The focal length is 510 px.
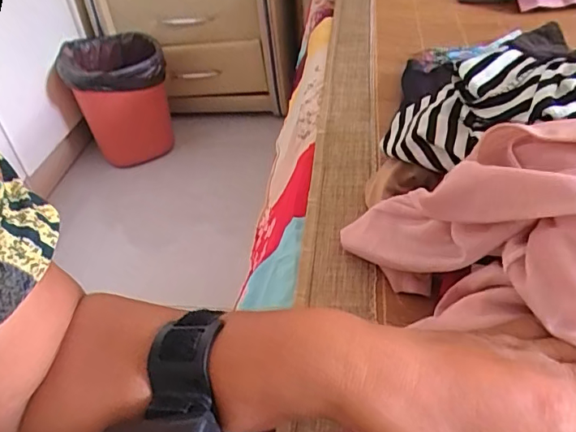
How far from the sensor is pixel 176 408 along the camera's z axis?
0.25 m

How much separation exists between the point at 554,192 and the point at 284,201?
378 mm

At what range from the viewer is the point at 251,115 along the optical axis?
5.241 feet

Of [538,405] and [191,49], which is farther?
[191,49]

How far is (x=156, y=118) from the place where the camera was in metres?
1.35

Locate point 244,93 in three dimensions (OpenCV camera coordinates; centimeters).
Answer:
(-12.9, -36.2, 151.2)

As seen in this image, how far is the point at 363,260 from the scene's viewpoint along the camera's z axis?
0.40 meters

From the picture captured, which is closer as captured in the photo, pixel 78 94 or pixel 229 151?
pixel 78 94

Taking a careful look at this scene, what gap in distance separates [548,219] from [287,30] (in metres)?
1.22

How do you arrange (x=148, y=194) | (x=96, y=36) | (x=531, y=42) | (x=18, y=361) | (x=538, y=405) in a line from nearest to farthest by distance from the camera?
(x=538, y=405), (x=18, y=361), (x=531, y=42), (x=96, y=36), (x=148, y=194)

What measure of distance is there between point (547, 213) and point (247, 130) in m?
1.41

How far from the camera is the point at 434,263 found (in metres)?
0.33

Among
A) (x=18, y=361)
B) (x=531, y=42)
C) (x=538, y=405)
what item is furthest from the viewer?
(x=531, y=42)

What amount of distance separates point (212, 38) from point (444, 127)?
113.2 centimetres

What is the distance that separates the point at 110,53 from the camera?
4.325 ft

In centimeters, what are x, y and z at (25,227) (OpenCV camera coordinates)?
(-13.1, 0.6, 25.5)

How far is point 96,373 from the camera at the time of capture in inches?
10.86

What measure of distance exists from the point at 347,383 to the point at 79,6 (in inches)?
52.42

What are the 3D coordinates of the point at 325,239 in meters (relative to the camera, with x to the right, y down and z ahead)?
(0.032, 0.020, 0.428)

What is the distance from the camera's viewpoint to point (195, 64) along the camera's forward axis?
1454 mm

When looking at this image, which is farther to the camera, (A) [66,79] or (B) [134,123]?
(B) [134,123]

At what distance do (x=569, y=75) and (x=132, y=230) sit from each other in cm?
138.9

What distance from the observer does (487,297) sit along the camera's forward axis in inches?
11.57
